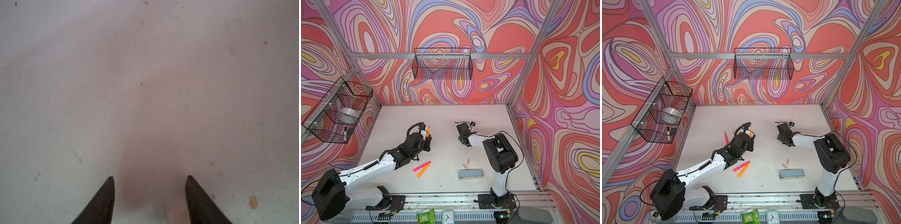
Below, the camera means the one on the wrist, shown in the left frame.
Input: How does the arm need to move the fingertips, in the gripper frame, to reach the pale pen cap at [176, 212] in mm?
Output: Right 23 mm / down 20 mm / back 9 mm
